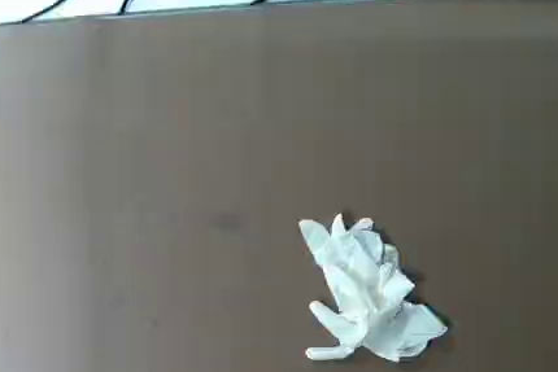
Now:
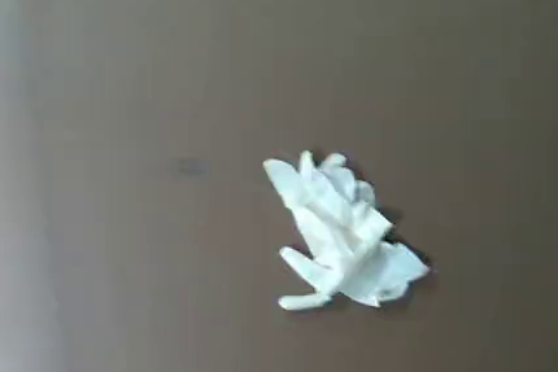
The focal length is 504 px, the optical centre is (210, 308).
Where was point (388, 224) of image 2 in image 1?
[411, 285]
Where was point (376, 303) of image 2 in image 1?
[397, 359]
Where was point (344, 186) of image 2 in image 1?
[372, 248]
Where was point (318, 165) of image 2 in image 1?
[348, 228]
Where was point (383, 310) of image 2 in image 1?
[403, 365]
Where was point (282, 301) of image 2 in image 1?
[308, 351]
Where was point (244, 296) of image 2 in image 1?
[272, 343]
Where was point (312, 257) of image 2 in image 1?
[338, 312]
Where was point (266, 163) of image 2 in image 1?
[301, 223]
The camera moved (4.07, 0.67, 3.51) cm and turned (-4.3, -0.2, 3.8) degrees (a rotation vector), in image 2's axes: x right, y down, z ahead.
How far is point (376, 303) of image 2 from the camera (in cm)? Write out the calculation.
Match in image 1: (397, 359)
Lens distortion: small
Corrected for the turn = (397, 359) rotated by (4.3, 0.2, -3.8) degrees = (400, 309)
Parallax in x = 400 - 376 = 24 px
Pixels from centre = 400 - 210 = 190 px
Depth = (focal length * move right - pixels from centre * move ahead) / parallax = (504 * 4.07 - 190 * 3.51) / 24 = (2051.28 - 666.9) / 24 = 1384.38 / 24 = 57.7 cm
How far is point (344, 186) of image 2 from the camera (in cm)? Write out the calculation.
Match in image 1: (372, 248)
Lens distortion: small
Corrected for the turn = (372, 248) rotated by (4.3, 0.2, -3.8) degrees = (370, 198)
Parallax in x = 370 - 344 = 26 px
Pixels from centre = 370 - 210 = 160 px
Depth = (focal length * move right - pixels from centre * move ahead) / parallax = (504 * 4.07 - 160 * 3.51) / 26 = (2051.28 - 561.6) / 26 = 1489.68 / 26 = 57.3 cm
